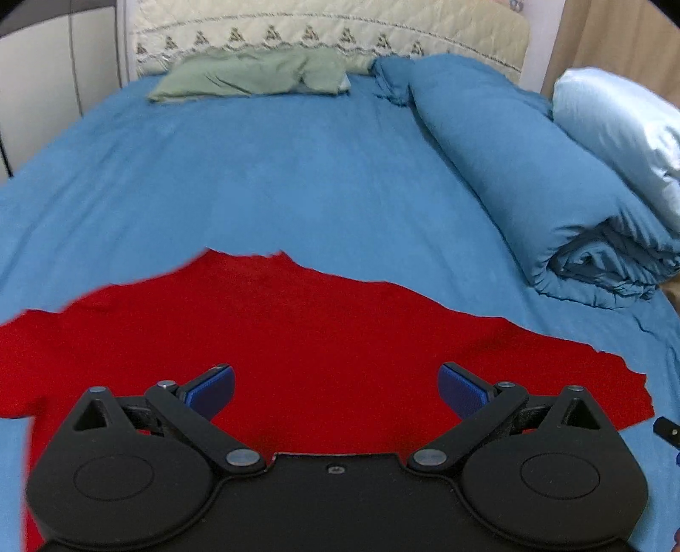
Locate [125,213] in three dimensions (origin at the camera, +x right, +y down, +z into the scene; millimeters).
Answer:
(-336, -123, 396)

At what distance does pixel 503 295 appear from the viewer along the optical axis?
1.235 ft

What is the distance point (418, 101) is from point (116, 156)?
76.7 centimetres

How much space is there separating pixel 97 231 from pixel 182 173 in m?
0.19

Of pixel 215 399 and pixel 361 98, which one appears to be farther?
pixel 361 98

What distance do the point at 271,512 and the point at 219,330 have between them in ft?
0.89

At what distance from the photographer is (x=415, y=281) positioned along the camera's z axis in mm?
376

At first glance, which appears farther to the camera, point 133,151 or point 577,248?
point 133,151

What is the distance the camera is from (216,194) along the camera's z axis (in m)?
0.44

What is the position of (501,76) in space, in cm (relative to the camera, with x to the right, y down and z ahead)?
(48.0, -64.0, 67.6)

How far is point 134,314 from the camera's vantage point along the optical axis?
288 millimetres

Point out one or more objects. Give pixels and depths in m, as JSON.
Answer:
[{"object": "blue bed", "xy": [276, 178], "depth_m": 0.488}]

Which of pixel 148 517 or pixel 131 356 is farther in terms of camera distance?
pixel 131 356

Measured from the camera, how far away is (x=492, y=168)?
45.0cm

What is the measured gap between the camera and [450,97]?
0.58m

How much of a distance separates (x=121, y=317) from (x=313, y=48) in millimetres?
1210

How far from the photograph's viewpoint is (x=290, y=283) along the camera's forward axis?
0.34 meters

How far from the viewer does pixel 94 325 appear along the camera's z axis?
10.57 inches
